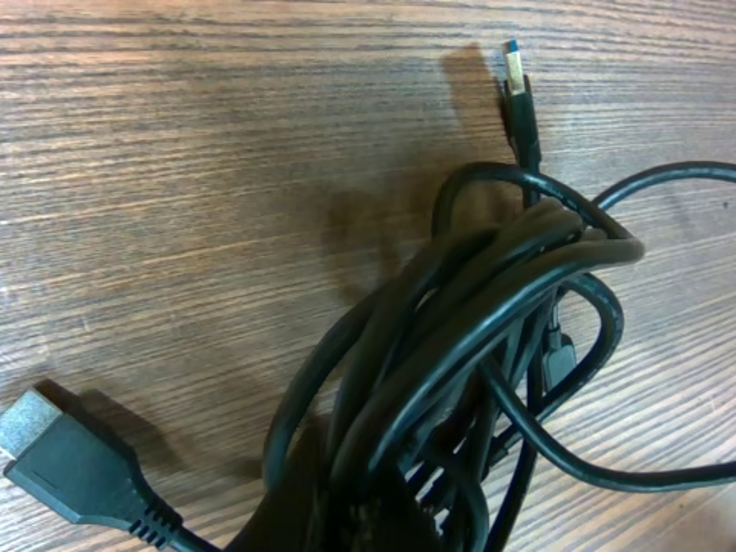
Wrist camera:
### Estimate the camera's range to point (617, 258). Tell me briefly.
Estimated at 10.1 centimeters.

### what depth is point (200, 436) at
Tell me briefly.
Roughly 14.0 centimeters from the viewpoint.

### I'd like the distance from the camera to point (186, 121). Tell me briefly.
About 12.0 centimeters.

### How far away does point (161, 391) sit from the point where this was shot? Tell me briefly.
13.2 centimeters, roughly.

### Work out how far point (344, 431) is from the camera's viewpoint. Tell me briefly.
Around 8.5 centimeters.

### Is point (16, 258) nearer to the camera than point (637, 414), or the other way round? Tell me briefly.
The closer one is point (16, 258).

### Length of the straight line joining point (16, 258) and point (200, 436)? Tell me briefly.
Somewhere around 6.7 centimeters.

